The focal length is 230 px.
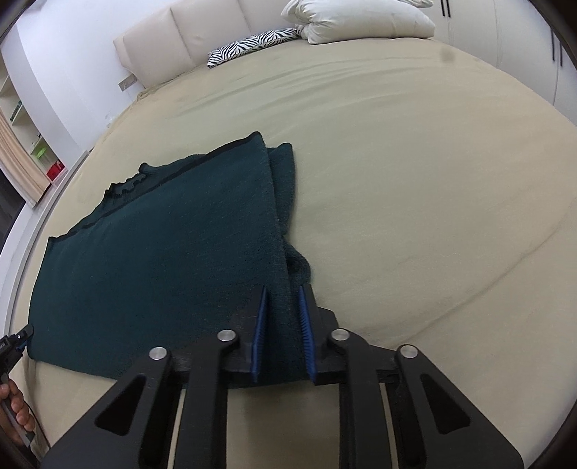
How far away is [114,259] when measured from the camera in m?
0.210

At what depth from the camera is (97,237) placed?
0.249 metres

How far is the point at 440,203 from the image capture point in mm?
172

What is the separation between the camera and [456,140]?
0.209 metres

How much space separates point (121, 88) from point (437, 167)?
2.401 m

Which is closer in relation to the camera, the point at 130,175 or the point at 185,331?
the point at 185,331

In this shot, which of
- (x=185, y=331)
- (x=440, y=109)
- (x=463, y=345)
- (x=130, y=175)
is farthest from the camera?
(x=130, y=175)

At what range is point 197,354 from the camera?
0.067m

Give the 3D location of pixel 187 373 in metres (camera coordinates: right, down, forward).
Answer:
(-0.035, 0.048, 0.063)

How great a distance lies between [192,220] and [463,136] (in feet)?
1.104

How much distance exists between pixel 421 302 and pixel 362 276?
0.156 ft

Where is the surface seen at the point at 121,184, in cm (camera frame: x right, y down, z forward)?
(-31.2, -9.5, 33.7)

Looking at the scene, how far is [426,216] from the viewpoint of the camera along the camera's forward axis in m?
0.169

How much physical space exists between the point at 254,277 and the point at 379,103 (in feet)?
0.980

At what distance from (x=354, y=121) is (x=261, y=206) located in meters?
0.182

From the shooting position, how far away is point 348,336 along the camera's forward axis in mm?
79

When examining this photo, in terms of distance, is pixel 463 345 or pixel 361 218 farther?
pixel 361 218

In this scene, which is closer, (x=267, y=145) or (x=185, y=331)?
(x=185, y=331)

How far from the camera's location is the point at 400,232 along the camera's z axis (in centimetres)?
16.8

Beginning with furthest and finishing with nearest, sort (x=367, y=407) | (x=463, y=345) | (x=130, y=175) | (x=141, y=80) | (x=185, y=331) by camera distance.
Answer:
(x=141, y=80)
(x=130, y=175)
(x=185, y=331)
(x=463, y=345)
(x=367, y=407)

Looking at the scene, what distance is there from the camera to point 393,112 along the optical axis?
0.261 metres

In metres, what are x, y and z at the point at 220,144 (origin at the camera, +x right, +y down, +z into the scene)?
(-0.102, -0.136, 0.314)

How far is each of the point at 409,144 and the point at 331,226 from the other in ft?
0.481
